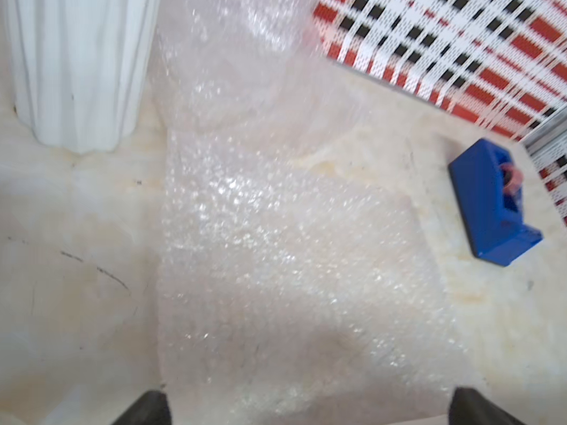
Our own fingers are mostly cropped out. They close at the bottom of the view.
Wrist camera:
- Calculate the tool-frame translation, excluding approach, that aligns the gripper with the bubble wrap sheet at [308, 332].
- Right by 0.1 centimetres, down by 13.2 centimetres
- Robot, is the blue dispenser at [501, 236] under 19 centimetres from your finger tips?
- No
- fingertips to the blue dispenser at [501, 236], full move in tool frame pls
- Right by 23.6 centimetres, down by 14.3 centimetres, forward by 31.4 centimetres
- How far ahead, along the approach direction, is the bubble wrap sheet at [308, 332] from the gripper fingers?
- Around 15.7 centimetres
